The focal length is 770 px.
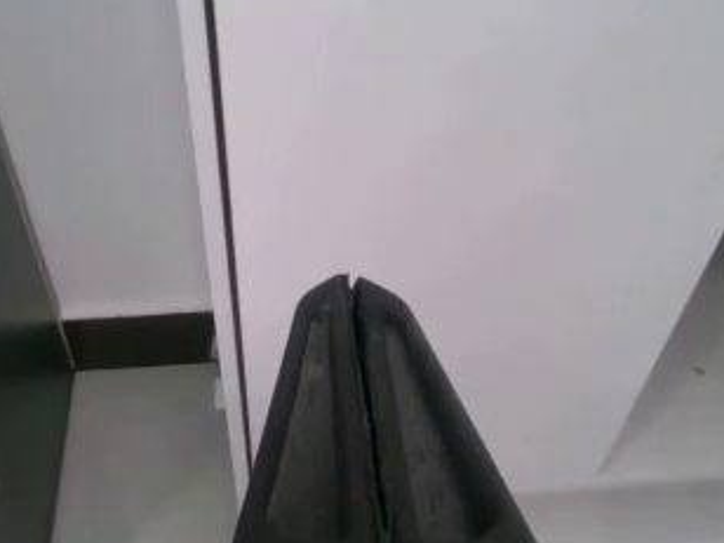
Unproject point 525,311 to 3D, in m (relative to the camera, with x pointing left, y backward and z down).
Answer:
(-0.085, -0.418, 0.022)

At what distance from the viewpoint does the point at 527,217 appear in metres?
0.370

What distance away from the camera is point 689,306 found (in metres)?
0.698

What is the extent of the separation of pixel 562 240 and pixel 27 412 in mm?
455

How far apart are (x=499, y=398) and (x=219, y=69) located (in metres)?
0.272

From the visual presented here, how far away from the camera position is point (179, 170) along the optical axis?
651 mm

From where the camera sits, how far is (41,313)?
67.3cm

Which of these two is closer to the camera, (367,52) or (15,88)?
(367,52)

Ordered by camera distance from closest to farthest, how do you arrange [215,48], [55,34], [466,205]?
[215,48], [466,205], [55,34]

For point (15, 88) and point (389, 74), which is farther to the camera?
point (15, 88)

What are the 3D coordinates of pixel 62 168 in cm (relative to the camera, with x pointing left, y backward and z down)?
(25.0, -63.3, -8.6)

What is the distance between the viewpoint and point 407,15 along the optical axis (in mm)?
290

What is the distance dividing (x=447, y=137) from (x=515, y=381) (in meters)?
0.186

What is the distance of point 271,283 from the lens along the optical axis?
1.218 ft

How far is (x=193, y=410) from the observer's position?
29.84 inches

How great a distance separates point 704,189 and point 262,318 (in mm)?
216

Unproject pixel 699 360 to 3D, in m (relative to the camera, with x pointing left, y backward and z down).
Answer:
(-0.273, -0.654, 0.074)

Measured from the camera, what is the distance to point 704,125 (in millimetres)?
350

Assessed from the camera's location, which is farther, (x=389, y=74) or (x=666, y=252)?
(x=666, y=252)

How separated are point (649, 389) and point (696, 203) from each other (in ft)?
0.945

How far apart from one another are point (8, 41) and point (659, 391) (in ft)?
1.847

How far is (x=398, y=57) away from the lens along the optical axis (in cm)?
30.1

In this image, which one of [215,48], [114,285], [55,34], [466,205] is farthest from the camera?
[114,285]
